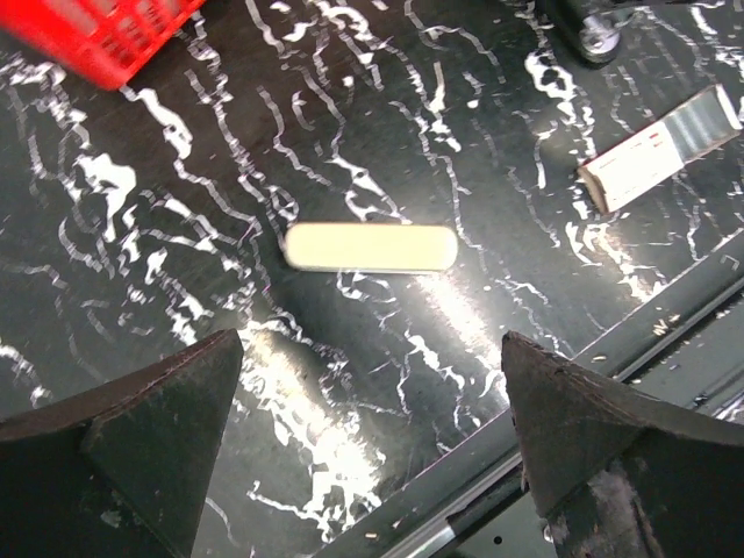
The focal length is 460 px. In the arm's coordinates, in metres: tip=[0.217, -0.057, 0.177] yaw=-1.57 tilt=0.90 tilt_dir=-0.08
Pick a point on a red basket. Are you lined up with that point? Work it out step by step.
Red basket: at (105, 40)
Going straight down, the gripper lands at: (346, 317)
Gap right in the image ≈ -0.135 m
Gap up in the image ≈ 0.152 m
Image right, in the arm's axes = (cos(yaw), sin(yaw)) = (cos(-1.57), sin(-1.57)) = (0.001, -1.000)
Image up, in the arm's axes = (-sin(yaw), cos(yaw)) = (1.000, 0.001)
Move = gap right * image right + gap up * image up = -0.135 * (0.001, -1.000) + 0.152 * (1.000, 0.001) = (0.152, 0.135) m
New position = tip + move = (0.217, -0.057) + (0.152, 0.135) = (0.369, 0.078) m
Length of the move = sqrt(0.152^2 + 0.135^2) = 0.203 m
Lined up (within 0.02 m)? 0.203 >= 0.02, so no
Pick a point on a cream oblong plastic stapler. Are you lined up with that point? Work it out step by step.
Cream oblong plastic stapler: at (316, 247)
Going straight down, the gripper lands at: (346, 317)
Gap right in the image ≈ -0.020 m
Gap up in the image ≈ 0.044 m
Image right, in the arm's axes = (cos(yaw), sin(yaw)) = (cos(-1.57), sin(-1.57)) = (0.001, -1.000)
Image up, in the arm's axes = (-sin(yaw), cos(yaw)) = (1.000, 0.001)
Move = gap right * image right + gap up * image up = -0.020 * (0.001, -1.000) + 0.044 * (1.000, 0.001) = (0.044, 0.020) m
New position = tip + move = (0.217, -0.057) + (0.044, 0.020) = (0.261, -0.037) m
Length of the move = sqrt(0.044^2 + 0.020^2) = 0.048 m
Lined up (within 0.02 m)? 0.048 >= 0.02, so no
